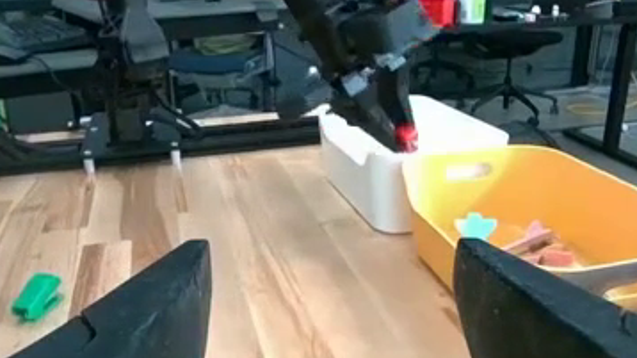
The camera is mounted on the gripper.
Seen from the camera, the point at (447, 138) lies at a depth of 633 mm.
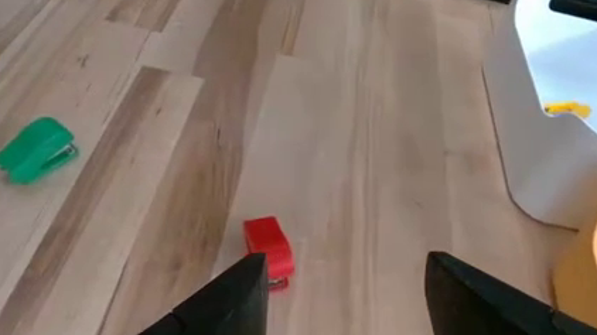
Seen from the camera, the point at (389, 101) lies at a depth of 348 mm.
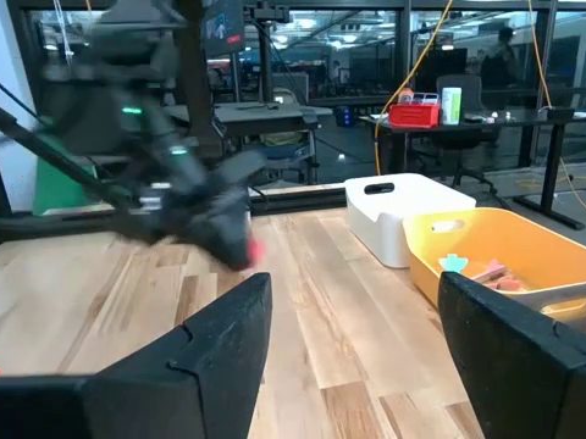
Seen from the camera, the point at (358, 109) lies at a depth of 3691 mm.
